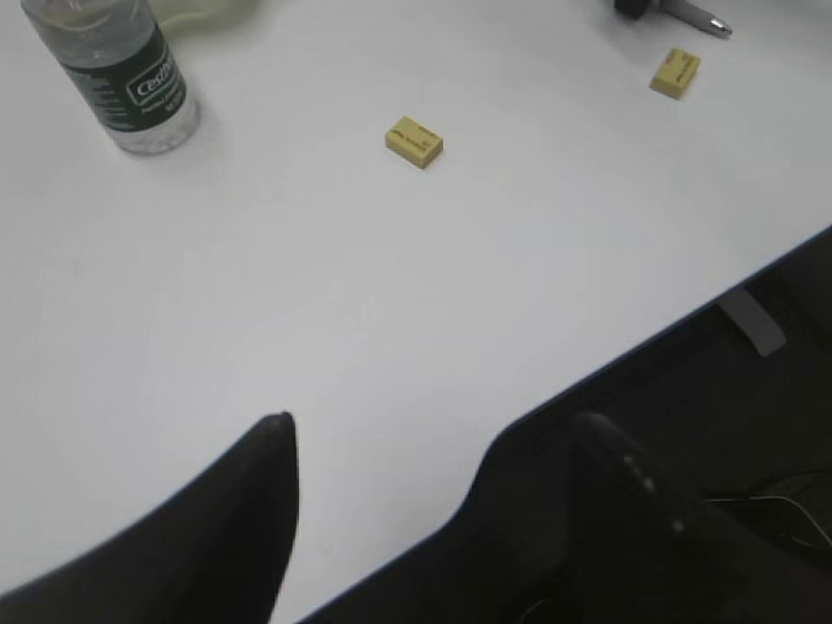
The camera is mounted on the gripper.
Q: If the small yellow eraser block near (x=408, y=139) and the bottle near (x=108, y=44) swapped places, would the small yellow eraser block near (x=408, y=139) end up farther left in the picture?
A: yes
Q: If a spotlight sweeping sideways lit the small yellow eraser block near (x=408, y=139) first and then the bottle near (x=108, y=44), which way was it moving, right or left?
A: left
